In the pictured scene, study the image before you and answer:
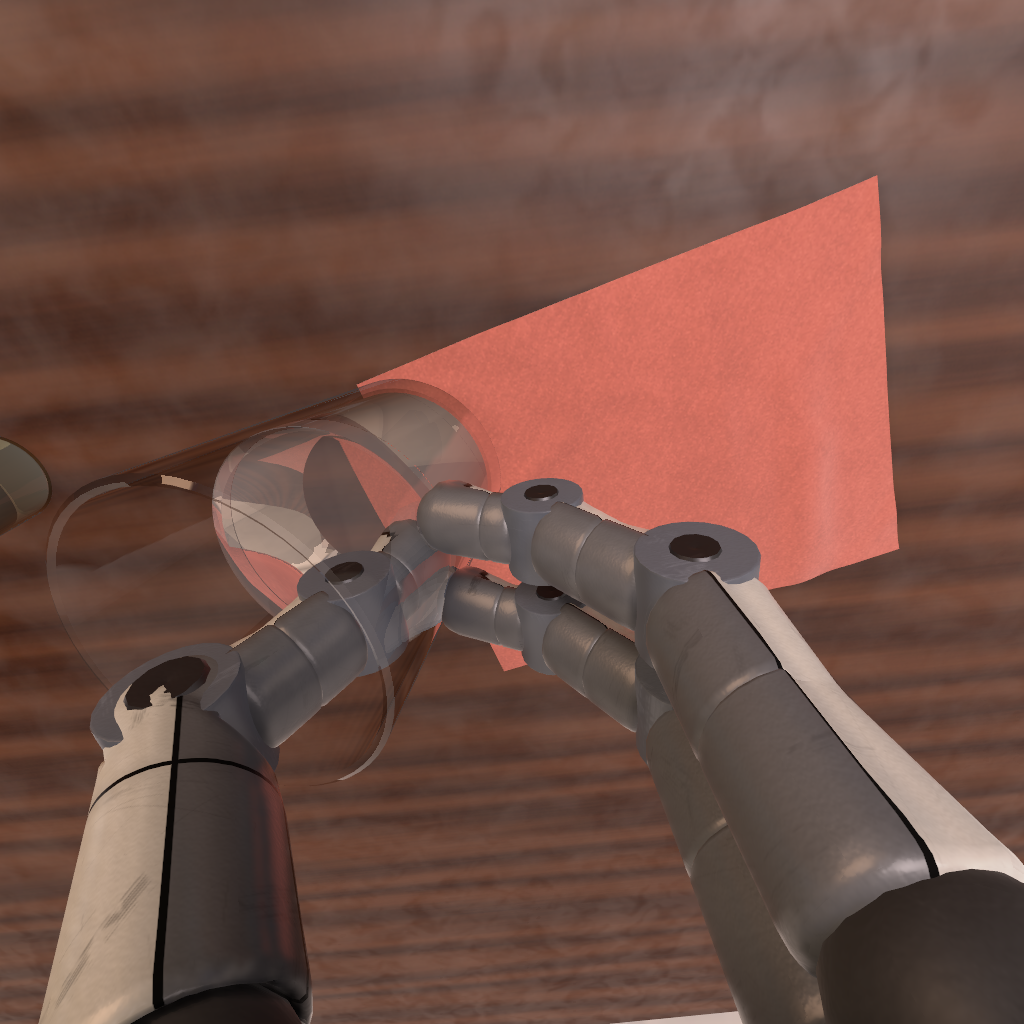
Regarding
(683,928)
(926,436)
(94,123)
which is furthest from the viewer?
(683,928)

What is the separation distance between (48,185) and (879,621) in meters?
0.582

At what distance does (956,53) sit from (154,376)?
0.445m

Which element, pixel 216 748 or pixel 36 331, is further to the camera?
pixel 36 331

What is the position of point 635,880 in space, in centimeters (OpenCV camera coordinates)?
(12.6, 37.5, 53.4)

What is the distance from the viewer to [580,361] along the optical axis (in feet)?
1.006

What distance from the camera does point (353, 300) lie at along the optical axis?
289 millimetres

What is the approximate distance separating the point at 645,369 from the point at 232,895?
1.000ft

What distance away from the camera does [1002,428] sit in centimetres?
33.4

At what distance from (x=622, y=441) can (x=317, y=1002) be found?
74.8 cm

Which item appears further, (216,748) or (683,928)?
(683,928)

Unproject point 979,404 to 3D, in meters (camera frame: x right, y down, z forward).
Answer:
(0.291, -0.067, 0.327)

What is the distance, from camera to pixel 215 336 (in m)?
0.295

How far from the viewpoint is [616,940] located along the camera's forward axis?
582 mm

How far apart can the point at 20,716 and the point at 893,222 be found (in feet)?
2.233

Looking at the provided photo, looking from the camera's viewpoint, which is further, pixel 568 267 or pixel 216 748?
pixel 568 267

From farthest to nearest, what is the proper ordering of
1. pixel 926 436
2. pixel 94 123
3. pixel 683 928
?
pixel 683 928 > pixel 926 436 > pixel 94 123

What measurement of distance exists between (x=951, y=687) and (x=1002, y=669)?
0.040 meters

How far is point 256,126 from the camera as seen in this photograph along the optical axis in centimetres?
25.4

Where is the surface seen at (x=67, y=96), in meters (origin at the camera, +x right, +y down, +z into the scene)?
(-0.209, -0.195, 0.246)

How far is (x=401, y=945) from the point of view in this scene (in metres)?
0.571

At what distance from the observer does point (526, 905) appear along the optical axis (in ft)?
1.793

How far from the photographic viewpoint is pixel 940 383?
32.0 cm
